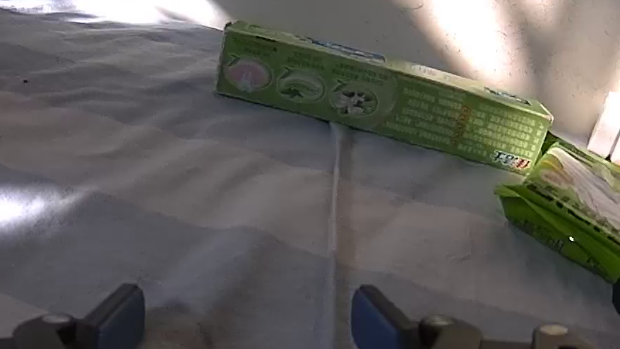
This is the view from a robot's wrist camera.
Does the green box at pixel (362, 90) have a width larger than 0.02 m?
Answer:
yes
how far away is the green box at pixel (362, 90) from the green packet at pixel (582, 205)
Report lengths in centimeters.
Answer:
13.5 cm
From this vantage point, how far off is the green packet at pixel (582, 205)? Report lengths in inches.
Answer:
8.5 in
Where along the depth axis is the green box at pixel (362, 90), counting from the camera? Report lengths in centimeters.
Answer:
28.6 cm
